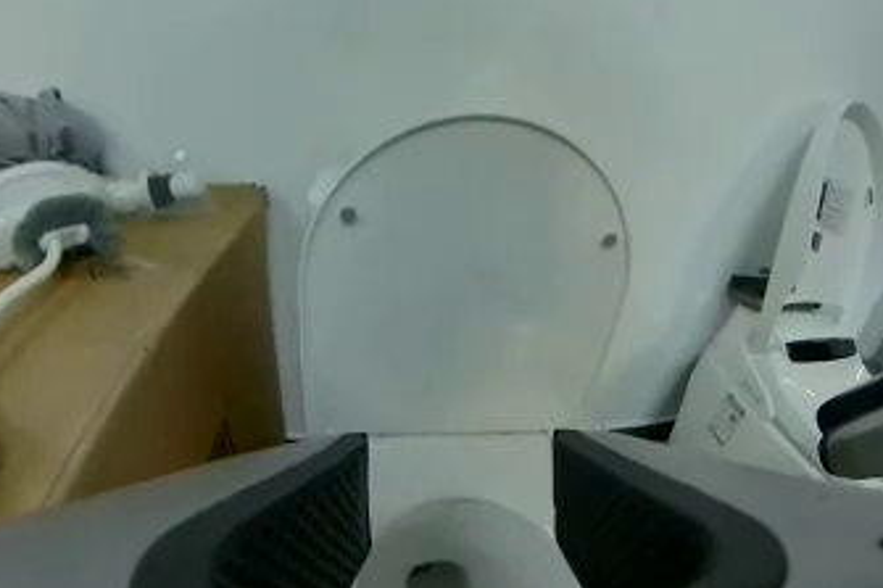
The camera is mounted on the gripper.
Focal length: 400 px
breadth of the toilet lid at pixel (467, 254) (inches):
14.0
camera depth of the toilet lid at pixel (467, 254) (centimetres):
40.3
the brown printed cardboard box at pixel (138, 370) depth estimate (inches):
9.2
